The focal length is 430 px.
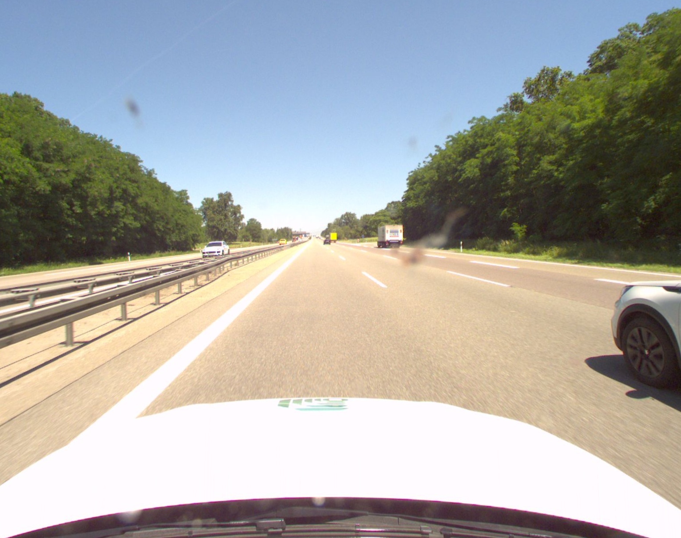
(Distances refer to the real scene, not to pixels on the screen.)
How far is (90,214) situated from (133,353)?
4846 cm

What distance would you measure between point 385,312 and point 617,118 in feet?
85.2

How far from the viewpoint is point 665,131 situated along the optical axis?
27.1 meters

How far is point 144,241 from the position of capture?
73.8 metres

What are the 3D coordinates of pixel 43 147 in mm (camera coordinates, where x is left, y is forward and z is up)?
(27387, 36981, 10939)

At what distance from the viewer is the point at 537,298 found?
11020 millimetres

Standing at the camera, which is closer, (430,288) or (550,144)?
(430,288)

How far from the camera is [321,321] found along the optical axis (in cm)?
796

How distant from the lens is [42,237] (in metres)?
43.8

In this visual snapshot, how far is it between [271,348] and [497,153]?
46.0 meters

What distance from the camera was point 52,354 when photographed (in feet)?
19.2

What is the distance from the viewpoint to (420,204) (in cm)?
7786

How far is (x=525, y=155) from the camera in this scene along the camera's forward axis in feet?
144

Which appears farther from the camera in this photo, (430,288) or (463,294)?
(430,288)

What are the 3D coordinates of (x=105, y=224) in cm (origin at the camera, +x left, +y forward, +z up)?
(2911, 5087, 544)

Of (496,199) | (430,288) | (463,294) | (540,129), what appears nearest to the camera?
(463,294)

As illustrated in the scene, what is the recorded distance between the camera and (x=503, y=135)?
46349 millimetres

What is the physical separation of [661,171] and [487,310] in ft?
83.4

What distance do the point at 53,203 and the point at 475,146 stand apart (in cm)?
5051

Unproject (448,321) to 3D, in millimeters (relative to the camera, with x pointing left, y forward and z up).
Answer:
(-1904, 8072, -913)

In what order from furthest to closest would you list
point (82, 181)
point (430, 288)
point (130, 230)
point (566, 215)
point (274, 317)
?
point (130, 230), point (82, 181), point (566, 215), point (430, 288), point (274, 317)

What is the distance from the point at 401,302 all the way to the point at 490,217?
160ft

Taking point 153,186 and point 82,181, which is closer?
point 82,181
